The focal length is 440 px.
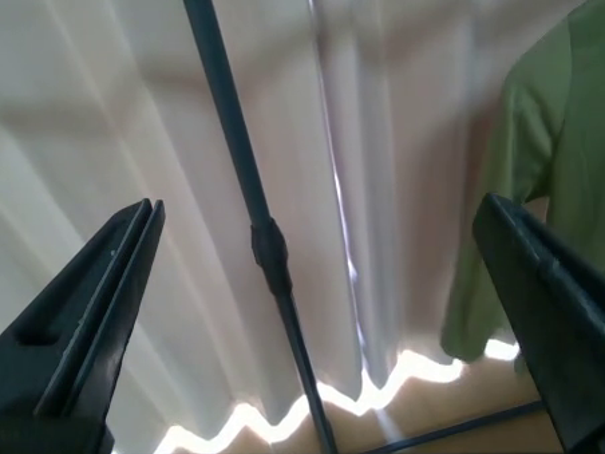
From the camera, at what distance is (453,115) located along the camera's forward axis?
0.60 m

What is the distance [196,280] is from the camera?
670 mm

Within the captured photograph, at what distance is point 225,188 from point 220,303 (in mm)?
229

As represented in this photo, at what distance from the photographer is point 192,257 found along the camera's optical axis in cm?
63.7

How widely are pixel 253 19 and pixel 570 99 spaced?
1.015 ft

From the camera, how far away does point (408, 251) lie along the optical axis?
764 mm

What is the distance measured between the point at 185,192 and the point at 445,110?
1.181 ft

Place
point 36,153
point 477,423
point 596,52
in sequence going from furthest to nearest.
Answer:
1. point 477,423
2. point 36,153
3. point 596,52

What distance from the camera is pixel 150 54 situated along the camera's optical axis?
0.45 m

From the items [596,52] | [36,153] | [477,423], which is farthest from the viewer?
[477,423]

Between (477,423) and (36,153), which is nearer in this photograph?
(36,153)

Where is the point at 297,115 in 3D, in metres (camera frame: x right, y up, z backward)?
(-0.006, 0.135, -0.531)

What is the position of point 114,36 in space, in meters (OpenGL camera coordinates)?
(-0.186, 0.188, -0.424)

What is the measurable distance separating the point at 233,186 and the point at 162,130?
0.12 metres

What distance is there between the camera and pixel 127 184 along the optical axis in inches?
20.97

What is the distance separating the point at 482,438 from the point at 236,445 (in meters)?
0.57

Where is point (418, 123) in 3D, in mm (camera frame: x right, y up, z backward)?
(156, 139, -595)

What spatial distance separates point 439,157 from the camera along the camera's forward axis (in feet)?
2.10

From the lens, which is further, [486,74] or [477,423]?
[477,423]

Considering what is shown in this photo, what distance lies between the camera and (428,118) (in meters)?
0.59

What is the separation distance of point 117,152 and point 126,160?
0.55 inches

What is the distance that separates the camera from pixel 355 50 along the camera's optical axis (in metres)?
0.50

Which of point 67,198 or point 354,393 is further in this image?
point 354,393
